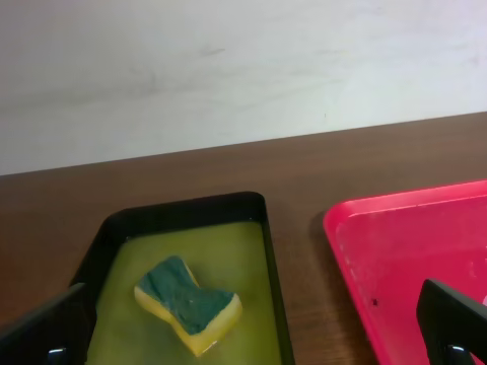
- Q: fingertip offset to the yellow-and-green sponge in gripper frame?
- left by 4.4 cm, down by 13.6 cm, forward by 12.2 cm
- How far off is the tray at (x=484, y=234) from the hand's fingertips?
- 34.0 cm
